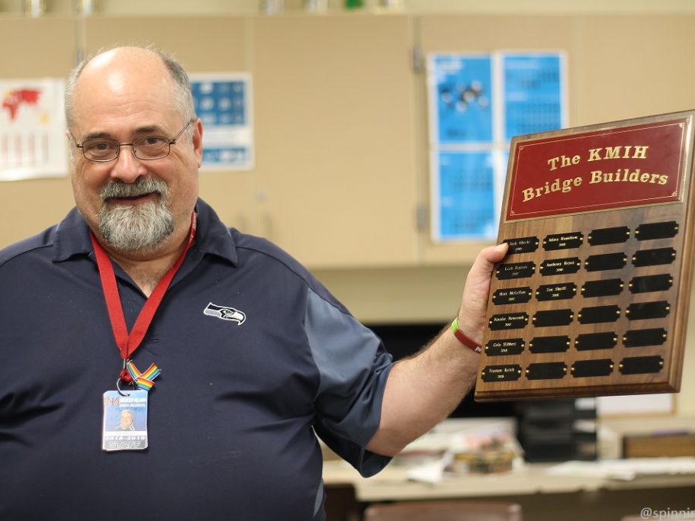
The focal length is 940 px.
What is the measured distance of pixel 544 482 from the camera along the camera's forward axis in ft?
10.6

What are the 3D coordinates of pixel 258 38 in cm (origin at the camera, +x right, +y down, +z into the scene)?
(-33, -82, 347)

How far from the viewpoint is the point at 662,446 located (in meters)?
3.54

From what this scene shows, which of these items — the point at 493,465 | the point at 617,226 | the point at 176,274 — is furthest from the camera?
the point at 493,465

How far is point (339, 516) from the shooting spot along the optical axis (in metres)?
3.66

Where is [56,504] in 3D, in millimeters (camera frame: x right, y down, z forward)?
(-463, 389, 1492)

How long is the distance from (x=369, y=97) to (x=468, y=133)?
0.40 m

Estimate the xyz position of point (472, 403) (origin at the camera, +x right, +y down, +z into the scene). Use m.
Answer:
(0.50, 0.58, 3.78)

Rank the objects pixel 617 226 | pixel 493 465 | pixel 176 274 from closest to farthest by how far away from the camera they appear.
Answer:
pixel 617 226
pixel 176 274
pixel 493 465

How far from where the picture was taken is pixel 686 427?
3.81 meters

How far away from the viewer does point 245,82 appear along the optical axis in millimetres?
3478

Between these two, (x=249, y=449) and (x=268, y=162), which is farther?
(x=268, y=162)

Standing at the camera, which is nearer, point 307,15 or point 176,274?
point 176,274

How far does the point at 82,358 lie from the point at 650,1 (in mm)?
3213

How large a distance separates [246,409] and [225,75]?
212 cm

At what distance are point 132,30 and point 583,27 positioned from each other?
170cm

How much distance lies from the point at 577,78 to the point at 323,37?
38.3 inches

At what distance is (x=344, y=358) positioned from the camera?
5.49 ft

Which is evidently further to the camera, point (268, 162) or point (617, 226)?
point (268, 162)

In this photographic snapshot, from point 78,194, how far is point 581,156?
2.79ft

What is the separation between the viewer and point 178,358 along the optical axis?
5.17 ft

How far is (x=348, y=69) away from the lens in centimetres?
350

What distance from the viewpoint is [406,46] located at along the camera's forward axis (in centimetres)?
352
